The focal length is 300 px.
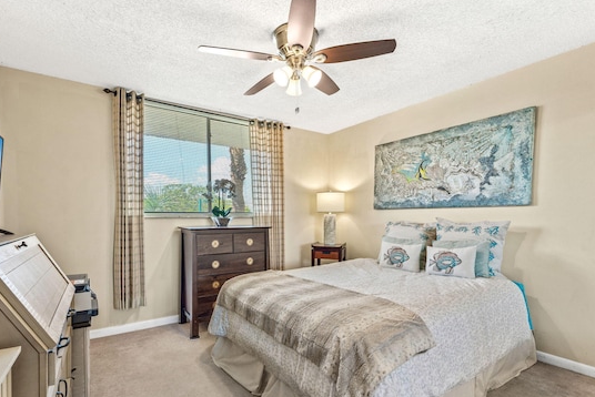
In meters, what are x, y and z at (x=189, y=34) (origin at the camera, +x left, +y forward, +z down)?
(0.77, 2.15, -1.15)

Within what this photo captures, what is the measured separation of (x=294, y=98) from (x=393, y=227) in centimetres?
178

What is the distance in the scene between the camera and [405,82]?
299 cm

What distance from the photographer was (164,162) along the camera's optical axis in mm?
3389

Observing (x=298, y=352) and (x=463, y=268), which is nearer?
(x=298, y=352)

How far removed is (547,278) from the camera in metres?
2.54

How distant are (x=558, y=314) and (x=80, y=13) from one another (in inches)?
161

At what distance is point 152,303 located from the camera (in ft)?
10.4

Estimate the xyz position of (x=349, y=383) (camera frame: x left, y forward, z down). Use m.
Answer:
(-0.22, 1.29, 0.81)

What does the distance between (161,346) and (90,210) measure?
1487 mm

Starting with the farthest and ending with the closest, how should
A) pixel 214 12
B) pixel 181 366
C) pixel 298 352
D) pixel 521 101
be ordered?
pixel 521 101
pixel 181 366
pixel 214 12
pixel 298 352

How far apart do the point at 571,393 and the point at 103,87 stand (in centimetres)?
460

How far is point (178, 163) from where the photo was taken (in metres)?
3.49

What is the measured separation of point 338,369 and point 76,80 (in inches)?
131

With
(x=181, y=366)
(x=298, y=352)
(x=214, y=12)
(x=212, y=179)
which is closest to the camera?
(x=298, y=352)

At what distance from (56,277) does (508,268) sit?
3.43 m

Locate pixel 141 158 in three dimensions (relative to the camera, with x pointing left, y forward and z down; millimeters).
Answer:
(1648, 3130, -421)

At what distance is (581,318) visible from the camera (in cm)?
237

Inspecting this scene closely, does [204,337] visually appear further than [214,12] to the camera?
Yes

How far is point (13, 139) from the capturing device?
2558 millimetres

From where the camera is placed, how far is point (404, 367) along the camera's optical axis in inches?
53.7

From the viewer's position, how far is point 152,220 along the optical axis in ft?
10.6

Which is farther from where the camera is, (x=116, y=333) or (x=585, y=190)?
(x=116, y=333)
